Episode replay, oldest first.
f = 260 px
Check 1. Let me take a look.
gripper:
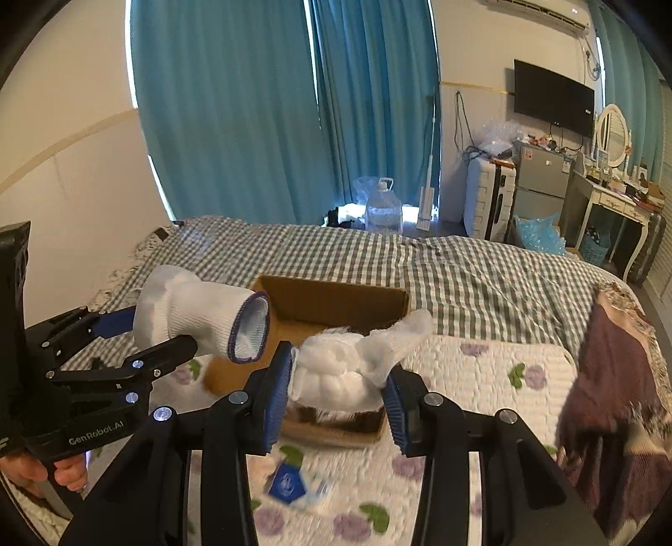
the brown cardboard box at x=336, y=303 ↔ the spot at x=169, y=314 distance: 0.251 metres
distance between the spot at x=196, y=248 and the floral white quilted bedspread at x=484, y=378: 0.759 metres
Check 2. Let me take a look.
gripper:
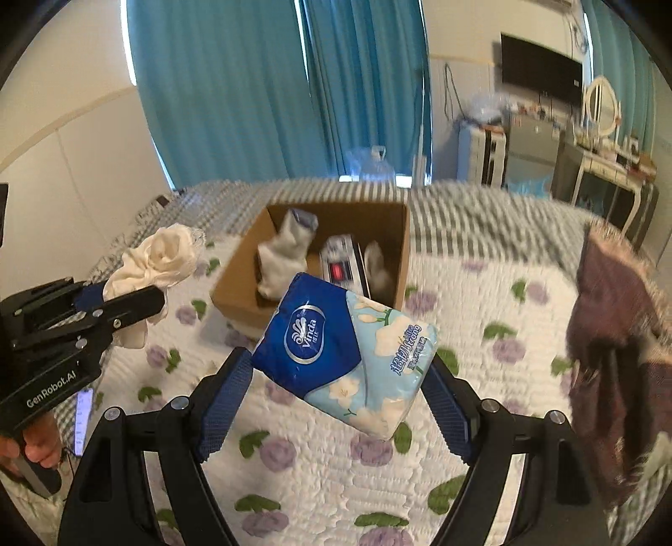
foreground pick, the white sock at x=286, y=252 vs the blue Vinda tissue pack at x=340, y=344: the blue Vinda tissue pack
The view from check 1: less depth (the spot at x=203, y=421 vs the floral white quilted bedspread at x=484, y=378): the spot at x=203, y=421
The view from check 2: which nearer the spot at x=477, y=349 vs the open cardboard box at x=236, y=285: the spot at x=477, y=349
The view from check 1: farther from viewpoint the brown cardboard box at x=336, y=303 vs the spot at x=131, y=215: the spot at x=131, y=215
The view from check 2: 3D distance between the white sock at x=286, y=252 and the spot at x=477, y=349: 0.282 metres
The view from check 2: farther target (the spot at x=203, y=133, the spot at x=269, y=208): the spot at x=203, y=133
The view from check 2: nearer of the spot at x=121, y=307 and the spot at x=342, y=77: the spot at x=121, y=307
